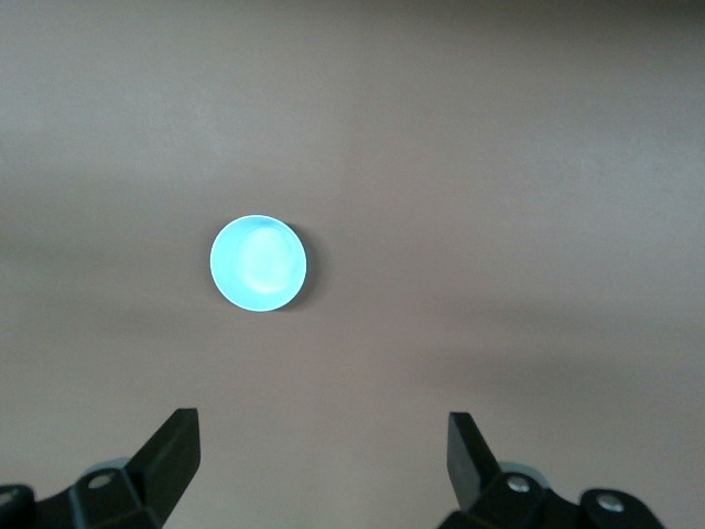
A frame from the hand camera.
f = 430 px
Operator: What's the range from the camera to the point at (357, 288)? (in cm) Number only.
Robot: 56.6
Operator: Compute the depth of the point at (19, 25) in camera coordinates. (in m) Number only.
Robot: 0.539
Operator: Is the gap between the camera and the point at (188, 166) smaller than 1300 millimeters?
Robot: Yep
